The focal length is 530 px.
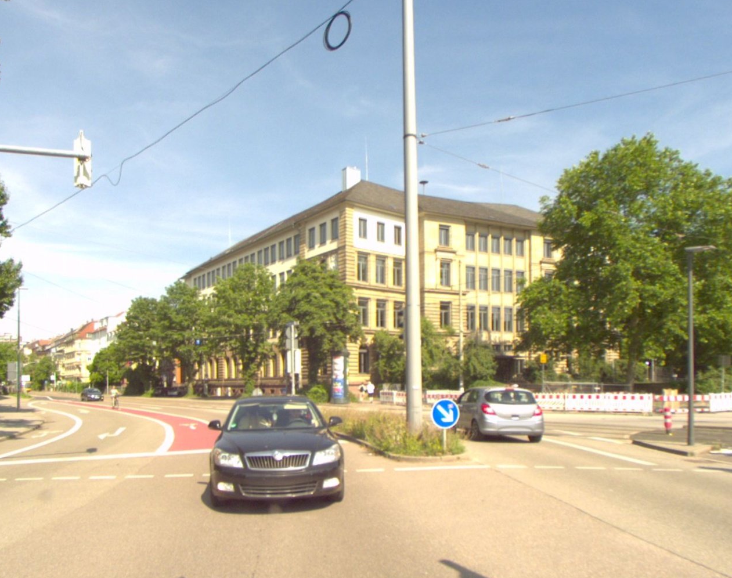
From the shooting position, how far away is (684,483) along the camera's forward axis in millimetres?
9191

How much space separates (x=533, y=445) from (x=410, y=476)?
20.1ft

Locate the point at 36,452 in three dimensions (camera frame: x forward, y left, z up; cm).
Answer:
(1350, 946, -456)

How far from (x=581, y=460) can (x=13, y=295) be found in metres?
31.0

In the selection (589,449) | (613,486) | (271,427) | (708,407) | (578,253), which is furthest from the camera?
(578,253)

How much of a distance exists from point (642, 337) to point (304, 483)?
42.3 meters

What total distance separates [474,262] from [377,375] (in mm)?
18013

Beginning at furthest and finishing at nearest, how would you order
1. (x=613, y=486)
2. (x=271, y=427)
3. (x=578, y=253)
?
1. (x=578, y=253)
2. (x=613, y=486)
3. (x=271, y=427)

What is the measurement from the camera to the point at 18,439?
57.8 ft

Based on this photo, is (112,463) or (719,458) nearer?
(112,463)

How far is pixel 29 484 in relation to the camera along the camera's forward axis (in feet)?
28.3

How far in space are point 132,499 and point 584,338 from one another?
4270 cm

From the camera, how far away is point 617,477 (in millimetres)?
9553

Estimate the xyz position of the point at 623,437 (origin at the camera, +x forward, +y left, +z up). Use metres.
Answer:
(17.04, -7.91, -4.69)

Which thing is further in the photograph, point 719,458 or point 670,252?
point 670,252

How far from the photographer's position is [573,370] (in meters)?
68.4

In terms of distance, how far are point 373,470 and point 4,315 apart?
29.4 metres

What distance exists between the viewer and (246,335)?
6050cm

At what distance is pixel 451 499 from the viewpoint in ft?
24.2

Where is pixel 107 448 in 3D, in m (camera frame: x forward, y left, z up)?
(14.03, 7.57, -4.57)

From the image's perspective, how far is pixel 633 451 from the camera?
13637 mm

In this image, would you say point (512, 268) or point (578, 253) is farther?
point (512, 268)

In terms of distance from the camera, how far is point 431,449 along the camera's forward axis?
10.7 m
